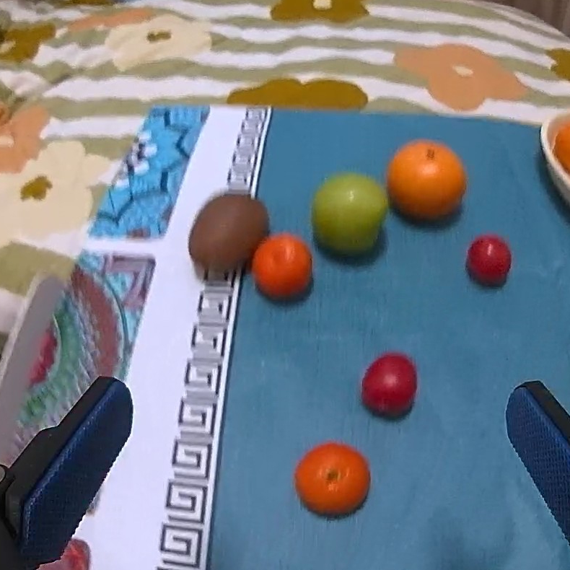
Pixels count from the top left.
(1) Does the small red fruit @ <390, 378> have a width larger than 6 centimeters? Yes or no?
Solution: No.
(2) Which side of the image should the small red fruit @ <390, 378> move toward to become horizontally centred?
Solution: left
